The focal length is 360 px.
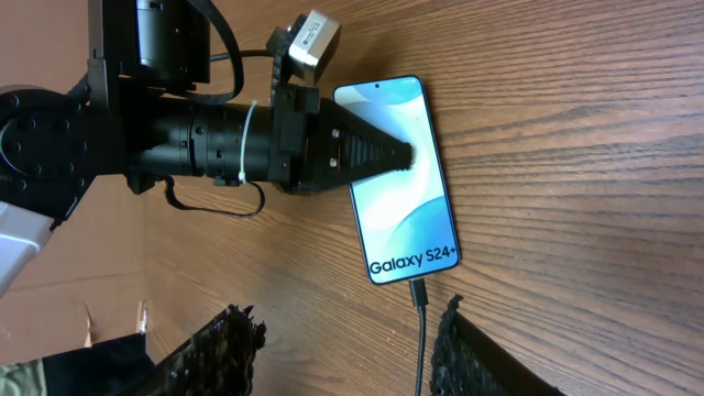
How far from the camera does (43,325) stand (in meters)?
0.70

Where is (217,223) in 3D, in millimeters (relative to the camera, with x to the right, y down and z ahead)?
(-214, 45, 580)

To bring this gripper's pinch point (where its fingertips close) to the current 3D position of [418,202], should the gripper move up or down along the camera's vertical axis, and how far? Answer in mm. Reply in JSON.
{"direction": "up", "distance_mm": 30}

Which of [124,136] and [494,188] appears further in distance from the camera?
[494,188]

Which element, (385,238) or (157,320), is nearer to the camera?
(385,238)

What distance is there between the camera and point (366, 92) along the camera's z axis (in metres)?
0.29

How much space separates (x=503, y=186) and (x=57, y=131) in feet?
0.93

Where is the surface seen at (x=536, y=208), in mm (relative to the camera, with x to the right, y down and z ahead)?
(130, 8, 246)

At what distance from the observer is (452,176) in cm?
28.9

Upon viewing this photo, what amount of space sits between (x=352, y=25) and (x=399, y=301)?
27.7 cm

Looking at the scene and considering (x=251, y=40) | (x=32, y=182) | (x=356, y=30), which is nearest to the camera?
(x=32, y=182)

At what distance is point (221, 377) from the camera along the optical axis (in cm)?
7.1

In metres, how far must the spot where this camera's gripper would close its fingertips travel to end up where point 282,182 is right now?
0.17

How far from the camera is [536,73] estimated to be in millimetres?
245

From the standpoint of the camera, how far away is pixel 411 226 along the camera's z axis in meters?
0.28

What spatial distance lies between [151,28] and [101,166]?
9.1cm

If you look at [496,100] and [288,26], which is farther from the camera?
[288,26]

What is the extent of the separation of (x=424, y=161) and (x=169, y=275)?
0.65 metres

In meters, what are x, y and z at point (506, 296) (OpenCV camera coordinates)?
(0.116, 0.074, 0.261)

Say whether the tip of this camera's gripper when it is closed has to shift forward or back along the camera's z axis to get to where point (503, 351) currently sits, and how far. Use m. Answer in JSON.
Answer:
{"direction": "back", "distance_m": 0.027}

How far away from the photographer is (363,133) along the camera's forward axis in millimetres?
260

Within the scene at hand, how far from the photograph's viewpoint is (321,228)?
401 mm

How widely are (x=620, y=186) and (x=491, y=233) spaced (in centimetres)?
8.6

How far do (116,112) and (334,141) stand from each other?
5.41 inches

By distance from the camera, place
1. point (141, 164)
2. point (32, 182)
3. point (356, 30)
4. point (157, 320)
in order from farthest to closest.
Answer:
1. point (157, 320)
2. point (356, 30)
3. point (141, 164)
4. point (32, 182)

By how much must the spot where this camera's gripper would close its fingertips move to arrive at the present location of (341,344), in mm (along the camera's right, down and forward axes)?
(-8, 125, 288)

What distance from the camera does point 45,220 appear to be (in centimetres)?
20.3
